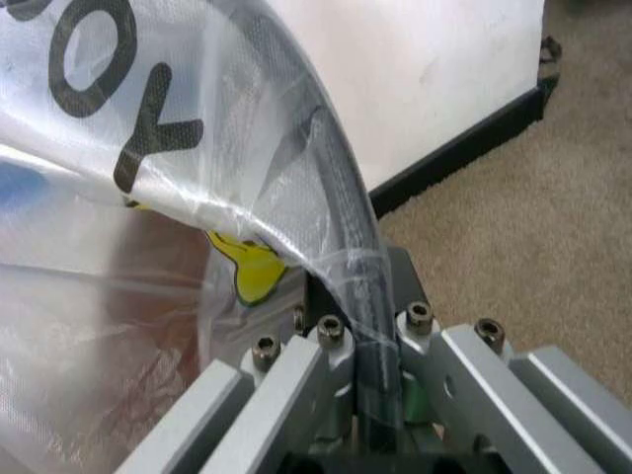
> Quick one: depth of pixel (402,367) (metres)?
Estimated at 0.087 m.
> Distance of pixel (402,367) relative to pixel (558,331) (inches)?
The distance is about 15.6 in.
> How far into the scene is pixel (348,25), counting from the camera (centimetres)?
About 39.1 cm.
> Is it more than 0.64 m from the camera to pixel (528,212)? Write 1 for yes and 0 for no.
0
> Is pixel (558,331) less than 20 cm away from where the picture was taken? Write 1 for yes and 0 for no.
0
